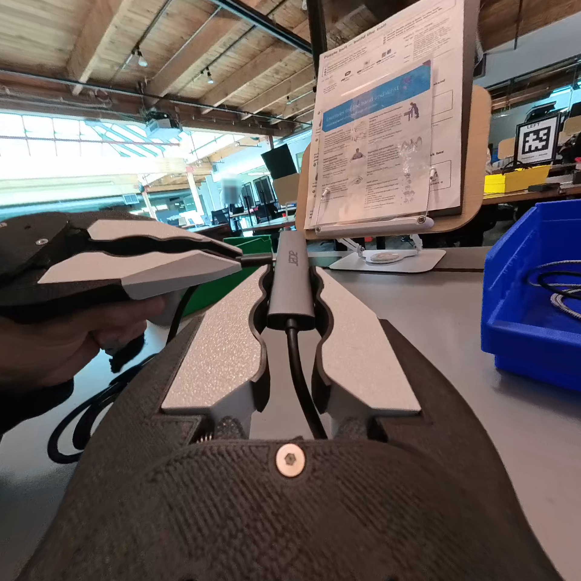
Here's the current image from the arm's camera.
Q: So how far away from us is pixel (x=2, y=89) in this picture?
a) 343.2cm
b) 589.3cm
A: a
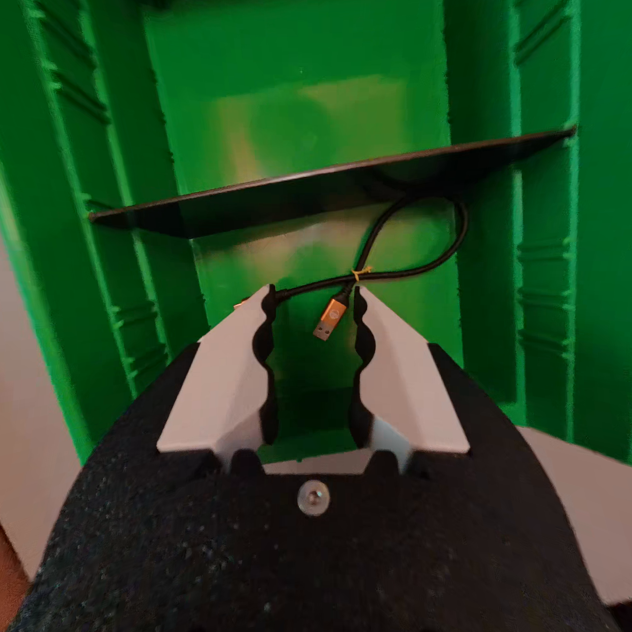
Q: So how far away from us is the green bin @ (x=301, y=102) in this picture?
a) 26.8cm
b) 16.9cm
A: b
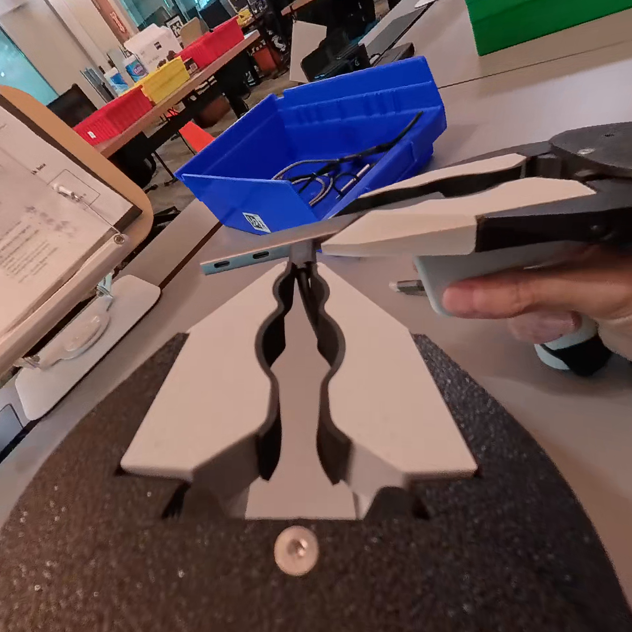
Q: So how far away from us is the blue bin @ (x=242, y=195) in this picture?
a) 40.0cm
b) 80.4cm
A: a
